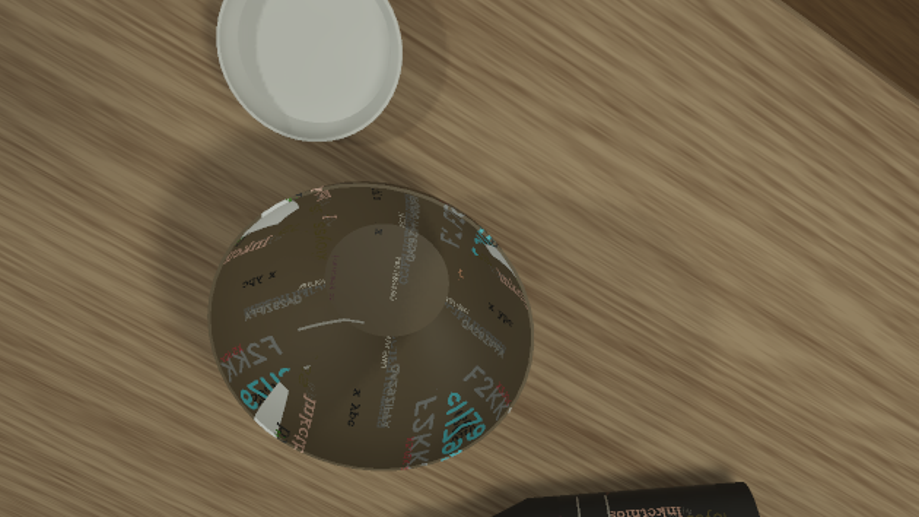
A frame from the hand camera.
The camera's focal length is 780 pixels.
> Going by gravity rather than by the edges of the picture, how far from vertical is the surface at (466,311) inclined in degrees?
42
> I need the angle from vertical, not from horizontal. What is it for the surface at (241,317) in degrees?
29
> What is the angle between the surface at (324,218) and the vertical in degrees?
40
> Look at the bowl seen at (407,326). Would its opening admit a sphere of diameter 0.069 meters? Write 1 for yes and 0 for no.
1
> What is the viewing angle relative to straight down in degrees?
24
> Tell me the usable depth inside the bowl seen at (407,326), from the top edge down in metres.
0.054
